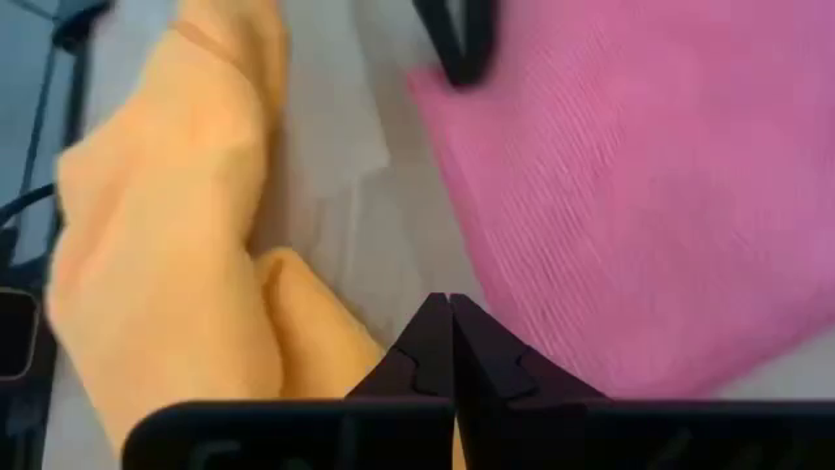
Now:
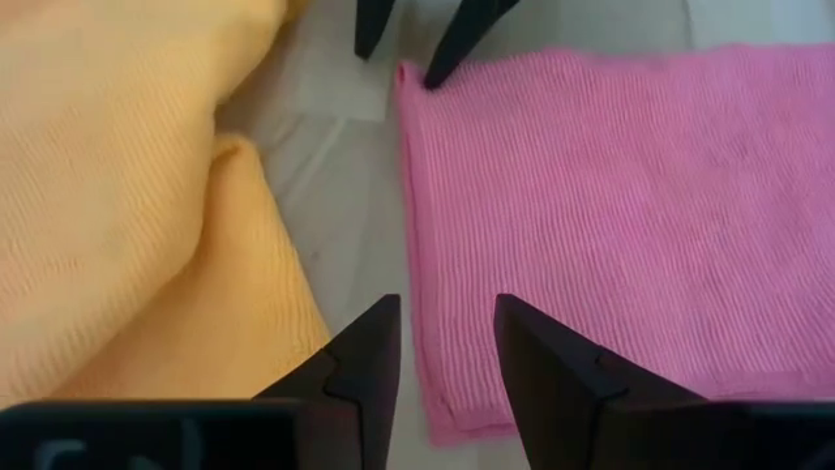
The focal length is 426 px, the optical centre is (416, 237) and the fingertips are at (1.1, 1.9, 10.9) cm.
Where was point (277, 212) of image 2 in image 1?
[336, 302]
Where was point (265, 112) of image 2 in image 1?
[291, 215]
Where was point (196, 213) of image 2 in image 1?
[269, 338]
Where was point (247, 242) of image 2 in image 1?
[322, 346]
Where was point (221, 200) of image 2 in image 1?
[285, 315]
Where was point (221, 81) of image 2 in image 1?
[236, 217]
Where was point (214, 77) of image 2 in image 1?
[229, 217]
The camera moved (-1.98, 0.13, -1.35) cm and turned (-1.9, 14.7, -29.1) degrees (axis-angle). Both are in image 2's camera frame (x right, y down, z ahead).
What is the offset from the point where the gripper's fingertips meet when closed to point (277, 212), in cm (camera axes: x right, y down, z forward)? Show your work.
Same point in image 1: (336, 302)
Lens distortion: small
Corrected for the turn = (336, 302) rotated by (1.9, -14.7, 29.1) degrees = (199, 213)
Disparity in x = 199 - 277 = -78 px
Pixels from centre = 199 - 416 = -217 px
Depth = (focal length × move right - pixels from centre × move ahead) / disparity = (426 × (-1.98) - (-217) × (-1.35)) / (-78) = (-843.48 - 292.95) / (-78) = -1136.43 / (-78) = 14.6 cm
Right of the camera = (x - centre x) × depth / focal length = (277 - 416) × 14.6 / 426 = -4.8 cm
Down from the camera = (y - centre y) × depth / focal length = (212 - 237) × 14.6 / 426 = -0.9 cm
Offset = (right, down, depth) - fingertips = (-4.8, -0.9, 14.6) - (1.1, 1.9, 10.9) = (-5.9, -2.8, 3.7) cm
Would closing now pinch that exact spot? no
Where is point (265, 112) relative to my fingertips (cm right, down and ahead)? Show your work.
Same point in image 1: (291, 215)
Lens distortion: small
Corrected for the turn = (291, 215) rotated by (1.9, -14.7, 29.1) degrees = (199, 104)
Disparity in x = 199 - 265 = -66 px
Pixels from centre = 199 - 416 = -217 px
Depth = (focal length × move right - pixels from centre × move ahead) / disparity = (426 × (-1.98) - (-217) × (-1.35)) / (-66) = (-843.48 - 292.95) / (-66) = -1136.43 / (-66) = 17.2 cm
Right of the camera = (x - centre x) × depth / focal length = (265 - 416) × 17.2 / 426 = -6.1 cm
Down from the camera = (y - centre y) × depth / focal length = (112 - 237) × 17.2 / 426 = -5.0 cm
Offset = (right, down, depth) - fingertips = (-6.1, -5.0, 17.2) - (1.1, 1.9, 10.9) = (-7.2, -6.9, 6.3) cm
Would closing now pinch that exact spot? no
